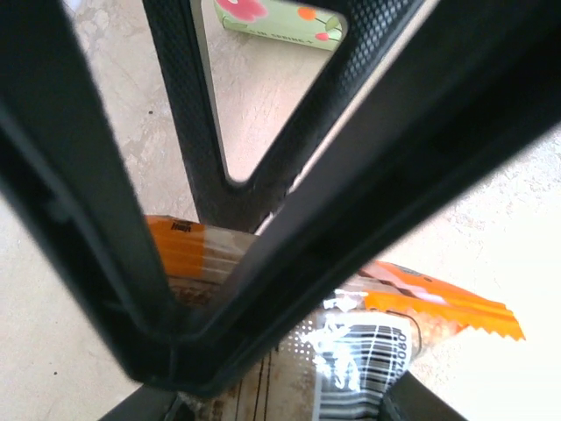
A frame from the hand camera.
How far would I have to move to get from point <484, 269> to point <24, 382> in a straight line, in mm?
478 mm
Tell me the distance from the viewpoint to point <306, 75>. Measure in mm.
375 mm
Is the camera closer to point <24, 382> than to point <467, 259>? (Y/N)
N
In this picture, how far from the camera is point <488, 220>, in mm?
284 mm
